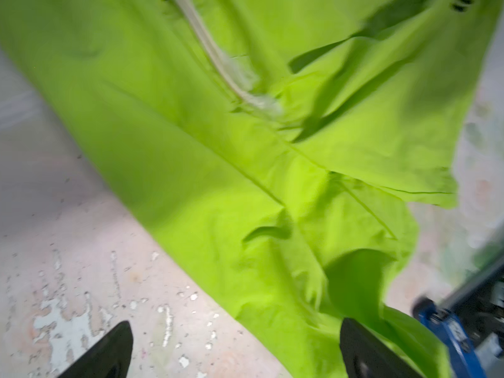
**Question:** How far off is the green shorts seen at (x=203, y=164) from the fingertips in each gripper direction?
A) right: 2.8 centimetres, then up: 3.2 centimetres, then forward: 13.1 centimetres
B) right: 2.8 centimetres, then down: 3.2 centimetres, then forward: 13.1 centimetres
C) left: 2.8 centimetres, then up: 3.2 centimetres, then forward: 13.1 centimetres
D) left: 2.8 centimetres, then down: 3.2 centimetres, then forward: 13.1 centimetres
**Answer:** C

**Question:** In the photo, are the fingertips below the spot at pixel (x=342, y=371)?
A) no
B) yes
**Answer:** A

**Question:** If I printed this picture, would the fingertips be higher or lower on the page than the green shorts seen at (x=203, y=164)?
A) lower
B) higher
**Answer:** A

